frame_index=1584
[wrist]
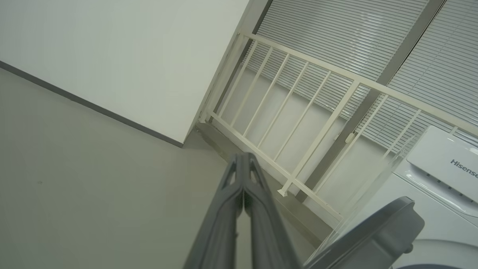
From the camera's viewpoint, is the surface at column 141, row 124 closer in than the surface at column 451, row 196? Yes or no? no
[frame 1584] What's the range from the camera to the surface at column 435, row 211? ~39.6 centimeters
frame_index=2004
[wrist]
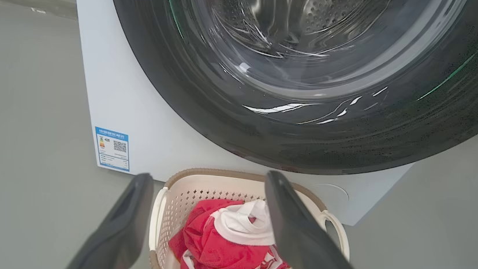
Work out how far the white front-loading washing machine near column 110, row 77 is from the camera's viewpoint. ~44.6 centimeters
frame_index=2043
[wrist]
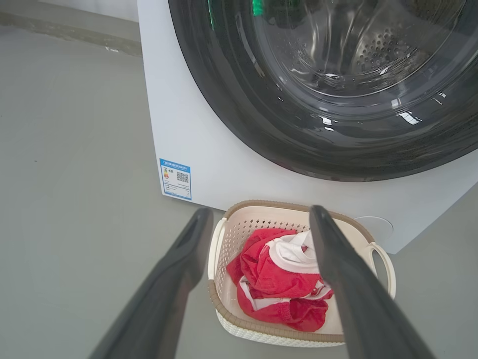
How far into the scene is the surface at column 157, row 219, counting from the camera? ~58.4 centimeters
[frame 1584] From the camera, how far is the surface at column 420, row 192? ~40.9 centimeters
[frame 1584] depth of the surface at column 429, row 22 ~106.8 centimeters
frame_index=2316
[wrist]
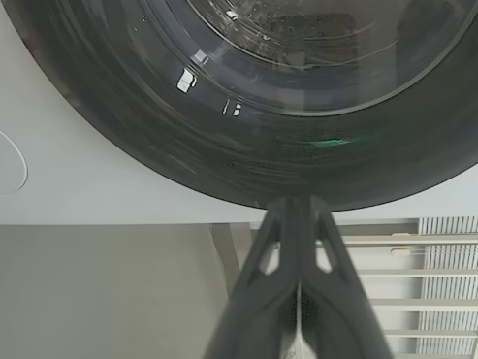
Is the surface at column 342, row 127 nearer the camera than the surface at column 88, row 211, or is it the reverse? the surface at column 342, row 127
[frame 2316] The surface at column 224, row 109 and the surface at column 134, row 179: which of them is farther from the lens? the surface at column 134, row 179
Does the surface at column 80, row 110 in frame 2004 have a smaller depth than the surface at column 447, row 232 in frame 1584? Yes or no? no
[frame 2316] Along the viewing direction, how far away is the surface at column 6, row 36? ~44.8 centimeters
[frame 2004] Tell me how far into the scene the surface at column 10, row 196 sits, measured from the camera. ~51.3 centimeters
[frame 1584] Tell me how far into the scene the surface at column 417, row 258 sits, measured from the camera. ~42.3 centimeters
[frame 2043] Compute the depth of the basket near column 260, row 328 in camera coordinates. ~31.9 centimeters
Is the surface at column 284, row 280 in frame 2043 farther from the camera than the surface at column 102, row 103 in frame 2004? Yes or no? no
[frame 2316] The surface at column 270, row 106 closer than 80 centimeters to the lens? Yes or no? yes
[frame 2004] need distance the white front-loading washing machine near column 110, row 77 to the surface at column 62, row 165 ~29.2 centimeters
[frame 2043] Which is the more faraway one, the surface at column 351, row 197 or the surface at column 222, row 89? the surface at column 351, row 197
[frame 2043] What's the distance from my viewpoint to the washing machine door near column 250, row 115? ~36.0 centimeters
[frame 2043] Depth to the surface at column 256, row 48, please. ~33.6 centimeters
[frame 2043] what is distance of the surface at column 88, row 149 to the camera ~71.6 centimeters
